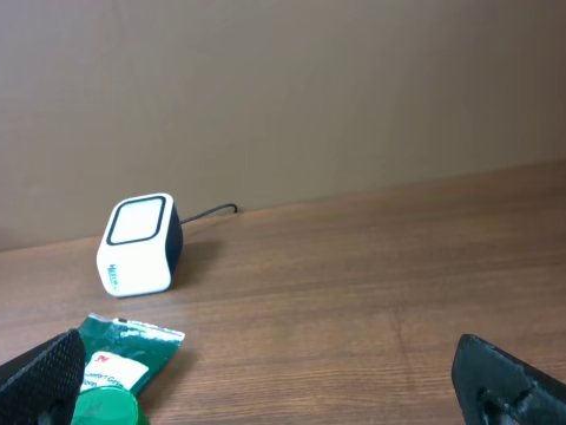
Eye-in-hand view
Prompt: If someone said the green-lidded jar located at [105, 403] is nearer the camera than the green package located at [132, 347], would they be right or wrong?
Response: Right.

Prompt: Which half of the photo, left or right, would you crop off to keep the green-lidded jar located at [105, 403]?
Response: Right.

Prompt: To remove the green-lidded jar located at [105, 403] from the shot by discarding one half, left or right, which half goes?
Response: Left.

Prompt: Would swinging the camera right bring the printed label located at [111, 370] closer to the middle of the image?
Response: No.

